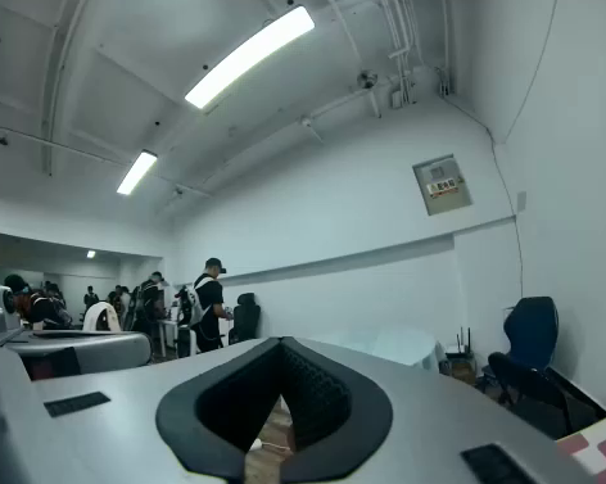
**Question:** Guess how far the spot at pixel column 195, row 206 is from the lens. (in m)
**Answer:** From the viewpoint of this photo, the spot at pixel column 195, row 206 is 3.512 metres away.

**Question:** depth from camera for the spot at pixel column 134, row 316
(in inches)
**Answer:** From the lens, the spot at pixel column 134, row 316 is about 90.1 inches away.

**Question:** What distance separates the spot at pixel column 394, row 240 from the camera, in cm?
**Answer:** From where the picture was taken, the spot at pixel column 394, row 240 is about 178.2 centimetres away.

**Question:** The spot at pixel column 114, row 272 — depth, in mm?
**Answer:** The distance from the camera to the spot at pixel column 114, row 272 is 3874 millimetres.

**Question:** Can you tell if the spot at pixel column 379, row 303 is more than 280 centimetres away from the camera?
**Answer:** No

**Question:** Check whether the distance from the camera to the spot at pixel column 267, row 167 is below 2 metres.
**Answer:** No

